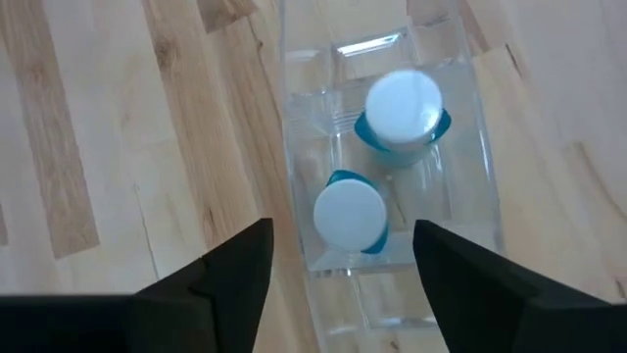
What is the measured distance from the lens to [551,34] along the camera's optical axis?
6.70 inches

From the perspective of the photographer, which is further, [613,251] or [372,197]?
[613,251]

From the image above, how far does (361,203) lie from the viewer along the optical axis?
9.6cm

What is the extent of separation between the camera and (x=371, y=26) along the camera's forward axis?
0.195 metres

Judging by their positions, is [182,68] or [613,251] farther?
[182,68]

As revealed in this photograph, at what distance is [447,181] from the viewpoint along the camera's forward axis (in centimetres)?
18.1

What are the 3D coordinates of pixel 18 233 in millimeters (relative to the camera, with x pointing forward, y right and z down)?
(260, -244, 46)

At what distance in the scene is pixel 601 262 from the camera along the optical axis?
161mm

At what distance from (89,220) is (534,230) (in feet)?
0.984

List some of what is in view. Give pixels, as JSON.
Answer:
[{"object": "clear rectangular plastic holder", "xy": [460, 117]}]

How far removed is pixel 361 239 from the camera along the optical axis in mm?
96

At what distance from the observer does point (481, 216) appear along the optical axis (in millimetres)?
176

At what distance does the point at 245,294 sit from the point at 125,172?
205mm

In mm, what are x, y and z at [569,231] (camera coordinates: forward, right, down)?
(165, 134, 28)

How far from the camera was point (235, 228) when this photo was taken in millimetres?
213

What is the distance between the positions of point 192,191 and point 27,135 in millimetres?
164
